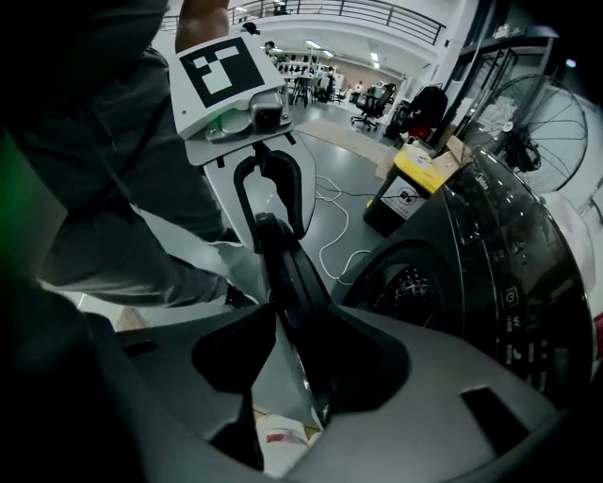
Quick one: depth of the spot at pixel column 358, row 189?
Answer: It's roughly 138.6cm from the lens.
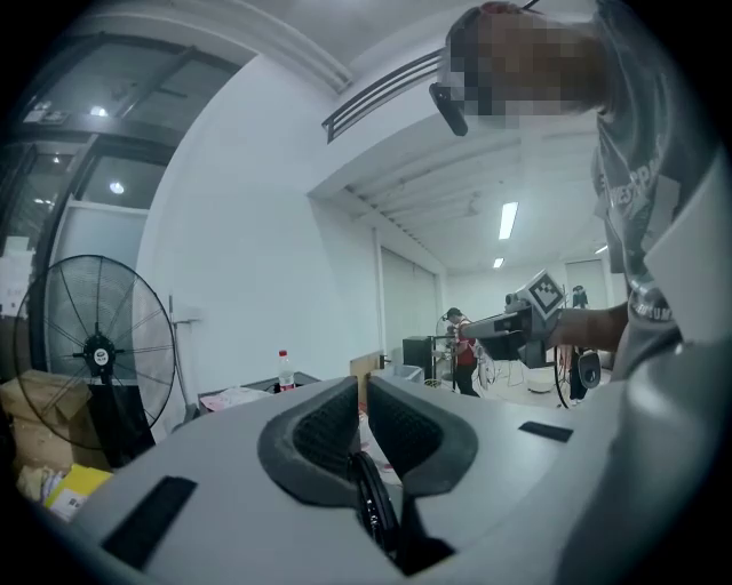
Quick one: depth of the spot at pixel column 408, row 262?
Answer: It's roughly 352.1cm from the lens.
